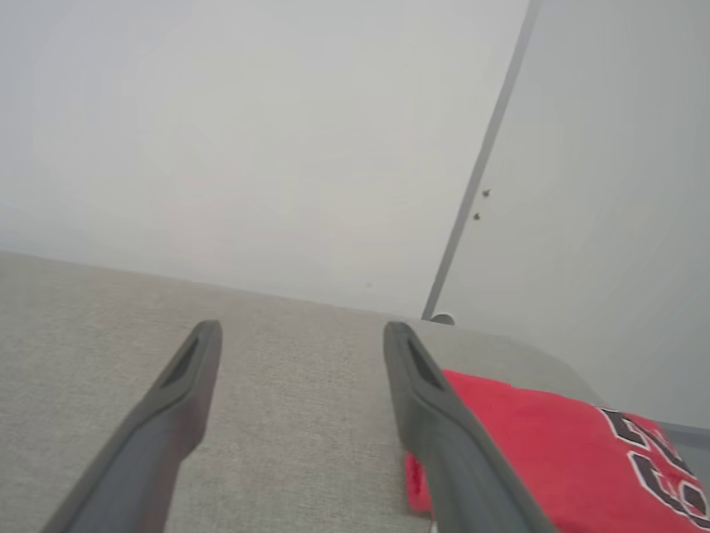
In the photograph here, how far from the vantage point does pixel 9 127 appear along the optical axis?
19.30 inches

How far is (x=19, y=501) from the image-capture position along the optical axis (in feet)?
0.609

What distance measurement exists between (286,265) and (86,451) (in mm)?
435

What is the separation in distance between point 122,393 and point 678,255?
0.878 m

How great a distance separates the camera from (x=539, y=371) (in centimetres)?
45.7

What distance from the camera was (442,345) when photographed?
0.446 m

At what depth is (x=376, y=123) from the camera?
573 mm

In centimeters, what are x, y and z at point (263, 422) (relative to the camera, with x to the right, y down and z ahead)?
(-6.2, 10.6, 27.4)

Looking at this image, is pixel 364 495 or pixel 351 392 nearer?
pixel 364 495

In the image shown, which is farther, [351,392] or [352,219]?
[352,219]

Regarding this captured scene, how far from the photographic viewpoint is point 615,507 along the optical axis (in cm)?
24.9

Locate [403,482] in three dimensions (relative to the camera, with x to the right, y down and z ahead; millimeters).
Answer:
(30, 137, 267)

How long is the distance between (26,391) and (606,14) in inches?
30.86

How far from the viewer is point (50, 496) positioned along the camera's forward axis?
19.2 centimetres

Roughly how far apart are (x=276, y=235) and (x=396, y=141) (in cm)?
22.0

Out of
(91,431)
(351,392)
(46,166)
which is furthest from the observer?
(46,166)

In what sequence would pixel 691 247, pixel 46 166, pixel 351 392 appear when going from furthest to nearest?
pixel 691 247 → pixel 46 166 → pixel 351 392

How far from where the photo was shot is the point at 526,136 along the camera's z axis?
2.139 feet

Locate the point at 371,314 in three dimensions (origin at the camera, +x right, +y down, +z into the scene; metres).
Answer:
(0.017, 0.054, 0.472)

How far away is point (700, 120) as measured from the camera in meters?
0.680

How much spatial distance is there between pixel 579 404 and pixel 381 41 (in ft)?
1.503

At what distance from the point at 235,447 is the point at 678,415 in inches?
40.01
